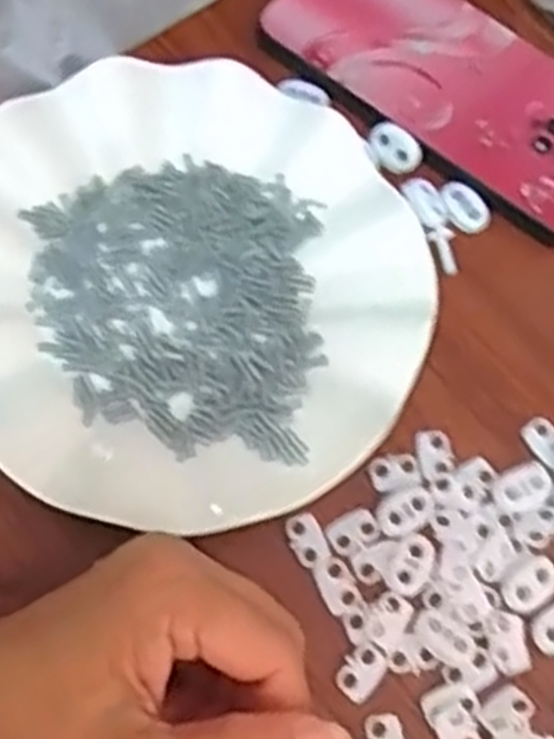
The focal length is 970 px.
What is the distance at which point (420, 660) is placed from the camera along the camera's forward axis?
346 millimetres

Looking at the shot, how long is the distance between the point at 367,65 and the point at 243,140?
67 mm

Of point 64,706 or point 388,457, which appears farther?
point 388,457

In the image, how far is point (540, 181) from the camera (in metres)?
0.41

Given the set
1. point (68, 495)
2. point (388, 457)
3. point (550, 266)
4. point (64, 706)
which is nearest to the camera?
point (64, 706)

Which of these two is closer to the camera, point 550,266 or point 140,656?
point 140,656

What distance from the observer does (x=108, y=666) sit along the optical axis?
26.8cm

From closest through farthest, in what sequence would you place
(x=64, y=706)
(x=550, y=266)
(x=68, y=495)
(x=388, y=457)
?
(x=64, y=706), (x=68, y=495), (x=388, y=457), (x=550, y=266)

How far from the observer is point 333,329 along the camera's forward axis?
0.37m

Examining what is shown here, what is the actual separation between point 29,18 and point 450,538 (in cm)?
53.7

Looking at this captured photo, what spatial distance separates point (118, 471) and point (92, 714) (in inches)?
3.46

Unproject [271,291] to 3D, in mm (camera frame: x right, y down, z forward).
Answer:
(-2, -31, 375)

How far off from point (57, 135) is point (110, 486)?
143mm

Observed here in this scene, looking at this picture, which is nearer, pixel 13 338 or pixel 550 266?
pixel 13 338

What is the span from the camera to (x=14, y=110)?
36.4cm

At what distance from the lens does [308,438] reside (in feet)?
1.15

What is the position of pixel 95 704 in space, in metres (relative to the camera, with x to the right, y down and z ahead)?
(-0.050, 0.092, 0.269)

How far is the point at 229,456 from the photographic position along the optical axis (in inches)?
13.61

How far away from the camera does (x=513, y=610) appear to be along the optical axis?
0.35 metres

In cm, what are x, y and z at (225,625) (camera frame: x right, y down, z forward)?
(-1.5, 7.1, 27.3)

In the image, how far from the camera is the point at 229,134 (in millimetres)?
392

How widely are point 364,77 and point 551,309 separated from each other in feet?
0.41

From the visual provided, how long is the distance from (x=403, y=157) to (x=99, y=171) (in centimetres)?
12.7
